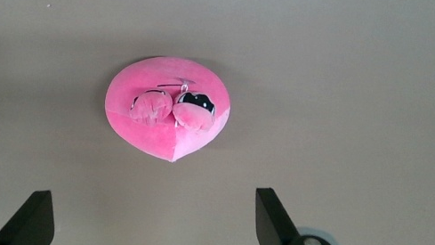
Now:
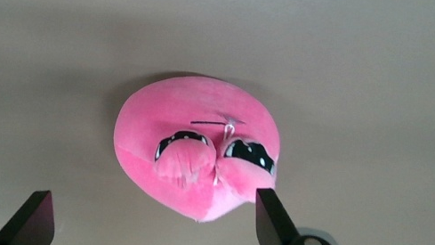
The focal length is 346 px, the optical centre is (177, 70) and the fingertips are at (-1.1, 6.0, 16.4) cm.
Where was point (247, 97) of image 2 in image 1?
[201, 68]
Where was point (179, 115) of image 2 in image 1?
[148, 82]
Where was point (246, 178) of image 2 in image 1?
[192, 114]
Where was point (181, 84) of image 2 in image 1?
[151, 62]
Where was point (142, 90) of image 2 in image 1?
[123, 70]
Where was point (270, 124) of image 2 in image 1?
[220, 86]
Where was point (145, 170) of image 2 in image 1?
[127, 123]
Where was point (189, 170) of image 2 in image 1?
[151, 110]
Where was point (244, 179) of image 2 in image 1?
[190, 115]
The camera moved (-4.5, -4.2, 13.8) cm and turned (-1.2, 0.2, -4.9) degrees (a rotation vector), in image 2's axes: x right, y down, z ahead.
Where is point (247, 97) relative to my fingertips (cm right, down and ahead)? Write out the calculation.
Match in image 1: (201, 68)
Lens distortion: small
Corrected for the turn = (201, 68) rotated by (1.2, -0.2, 4.9) degrees = (200, 63)
Shift in x = 200 − 247 = -47 px
Pixels from centre = 200 − 177 = 23 px
Depth = (focal length × move right − pixels from centre × move ahead) ÷ shift = (346 × (-4.5) − 23 × 13.8) ÷ (-47) = (-1557 − 317.4) ÷ (-47) = -1874.4 ÷ (-47) = 39.9 cm
Right of the camera = (x − centre x) × depth ÷ focal length = (247 − 177) × 39.9 ÷ 346 = 8.1 cm
Down from the camera = (y − centre y) × depth ÷ focal length = (97 − 70) × 39.9 ÷ 346 = 3.1 cm
Offset = (right, down, depth) − fingertips = (8.1, 3.1, 39.9) − (-1.1, 6.0, 16.4) = (9.2, -2.9, 23.5) cm
If I closed now, would that point be between the fingertips? no
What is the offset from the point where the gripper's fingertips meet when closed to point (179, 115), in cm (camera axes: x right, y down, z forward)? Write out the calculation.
Match in image 1: (148, 82)
Lens distortion: small
Corrected for the turn = (148, 82) rotated by (1.2, -0.2, 4.9) degrees = (146, 72)
Shift in y = 72 − 115 = -43 px
Pixels from centre = 72 − 70 = 2 px
Depth = (focal length × move down − pixels from centre × move ahead) ÷ shift = (346 × (-4.2) − 2 × 13.8) ÷ (-43) = (-1453.2 − 27.6) ÷ (-43) = -1480.8 ÷ (-43) = 34.4 cm
Right of the camera = (x − centre x) × depth ÷ focal length = (179 − 177) × 34.4 ÷ 346 = 0.2 cm
Down from the camera = (y − centre y) × depth ÷ focal length = (115 − 70) × 34.4 ÷ 346 = 4.5 cm
Offset = (right, down, depth) − fingertips = (0.2, 4.5, 34.4) − (-1.1, 6.0, 16.4) = (1.3, -1.5, 18.0) cm
If I closed now, would that point be between the fingertips? no
